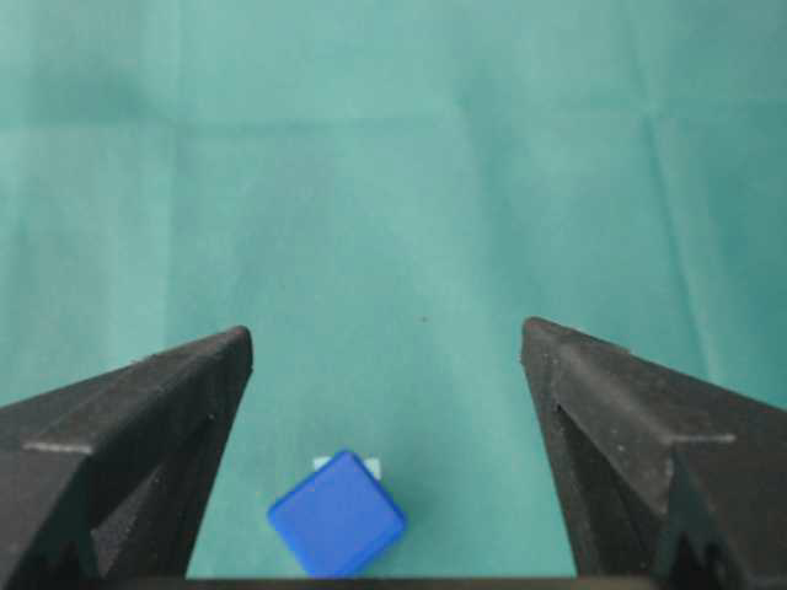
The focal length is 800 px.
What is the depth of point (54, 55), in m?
0.387
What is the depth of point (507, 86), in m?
0.390
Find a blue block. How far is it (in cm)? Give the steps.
Position in the image: (338, 514)
Endpoints: (295, 553), (380, 486)
Size in the image = sqrt((380 - 295)^2 + (553 - 486)^2) = 108 px
Actual size ≈ 3.7 cm
Depth = focal length * actual size / size in the image = 800 * 3.7 / 108 = 27.4 cm
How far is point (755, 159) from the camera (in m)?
0.382
